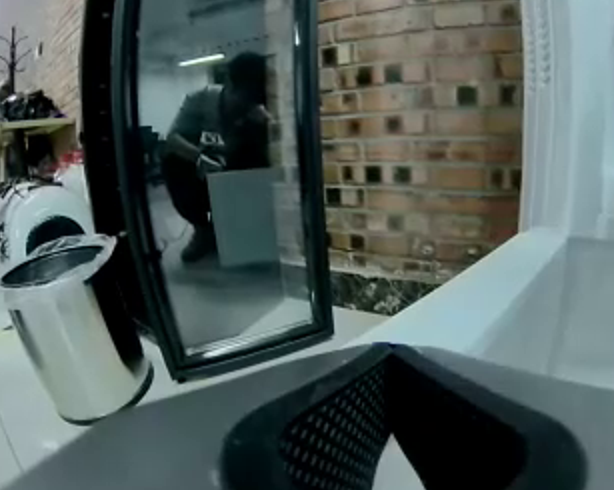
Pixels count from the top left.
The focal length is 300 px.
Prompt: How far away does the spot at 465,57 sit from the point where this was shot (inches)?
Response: 19.4 inches.

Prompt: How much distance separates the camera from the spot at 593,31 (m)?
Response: 0.129 metres.

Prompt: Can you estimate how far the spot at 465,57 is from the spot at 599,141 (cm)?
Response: 47.2 centimetres.

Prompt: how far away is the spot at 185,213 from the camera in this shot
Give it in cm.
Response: 58.7 centimetres.

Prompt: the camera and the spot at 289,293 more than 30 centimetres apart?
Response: Yes.

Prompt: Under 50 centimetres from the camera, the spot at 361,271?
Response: No.

